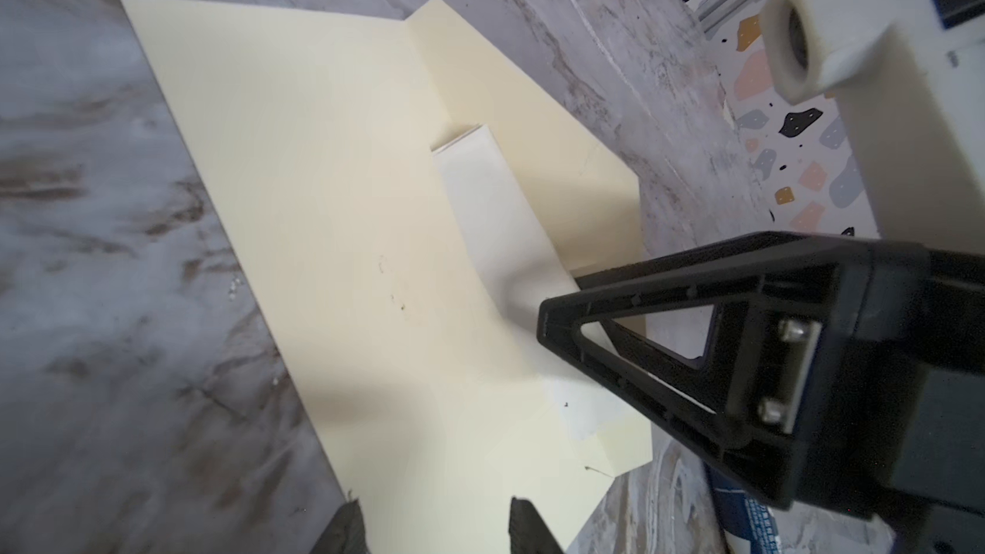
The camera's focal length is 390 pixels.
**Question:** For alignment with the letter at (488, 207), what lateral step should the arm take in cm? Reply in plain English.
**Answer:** Best guess: 2.4 cm right.

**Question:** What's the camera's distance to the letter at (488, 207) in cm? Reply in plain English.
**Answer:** Close to 17.4 cm.

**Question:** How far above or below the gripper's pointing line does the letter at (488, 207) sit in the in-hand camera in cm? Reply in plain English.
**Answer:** Approximately 4.5 cm up.

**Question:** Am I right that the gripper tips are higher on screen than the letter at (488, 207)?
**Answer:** No.

